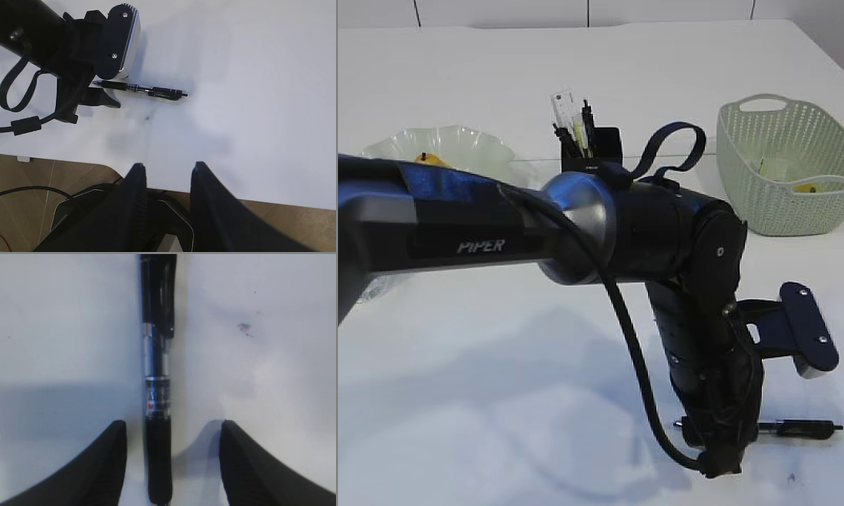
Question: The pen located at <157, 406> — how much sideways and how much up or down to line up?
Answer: 0.3 in to the left, 0.8 in up

